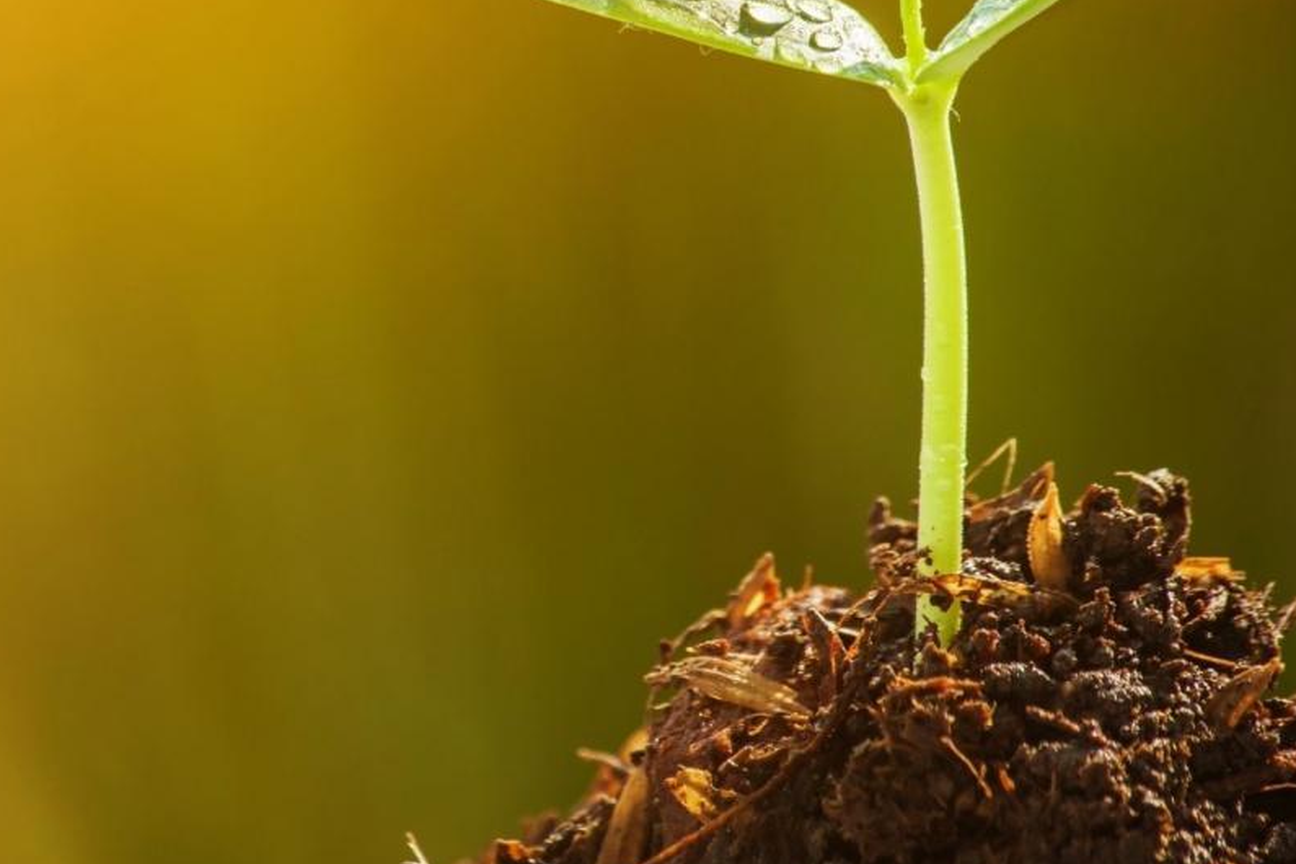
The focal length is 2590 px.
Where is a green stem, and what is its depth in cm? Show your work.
Location: (943, 343)
Opposite edges: (933, 87), (946, 641)
Apparent span = √((946 - 933)² + (641 - 87)²) = 554 px
Physical span ≈ 3.3 cm
Distance from the camera = focal length · physical span / apparent span = 2590 · 3.3 / 554 = 15.4 cm
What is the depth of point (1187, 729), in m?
0.155
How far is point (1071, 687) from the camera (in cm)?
15.5
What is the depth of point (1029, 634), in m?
0.158
